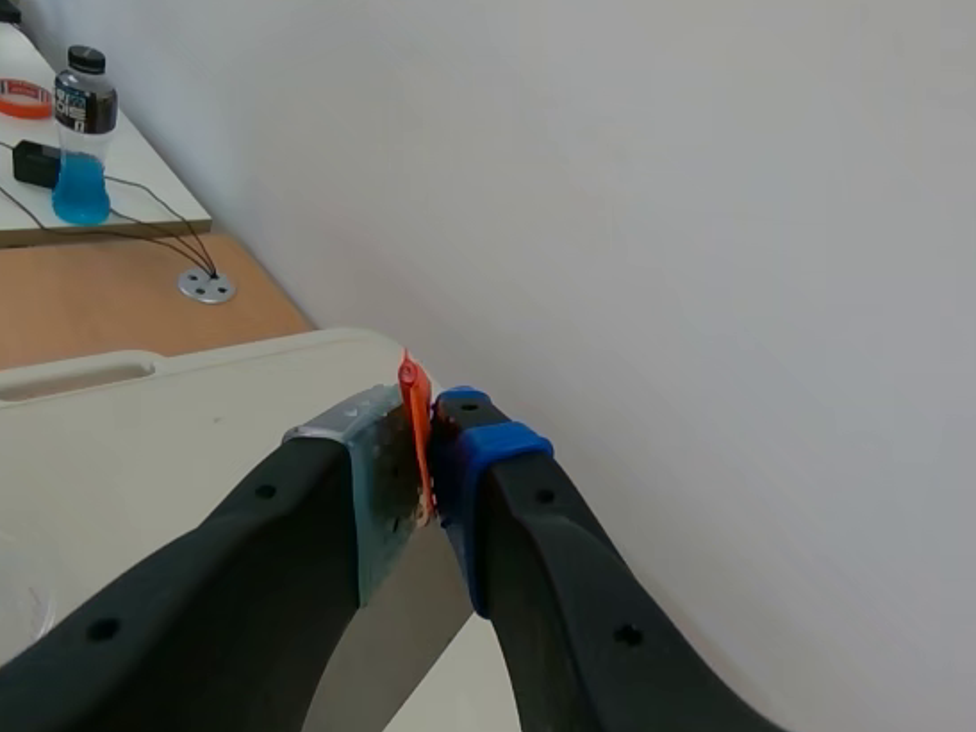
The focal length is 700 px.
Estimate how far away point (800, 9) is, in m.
0.489
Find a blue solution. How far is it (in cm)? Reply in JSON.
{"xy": [81, 200], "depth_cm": 91.3}
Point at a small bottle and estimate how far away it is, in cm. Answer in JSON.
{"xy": [84, 93], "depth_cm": 81.7}
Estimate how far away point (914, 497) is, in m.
0.515
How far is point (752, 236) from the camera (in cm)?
54.9
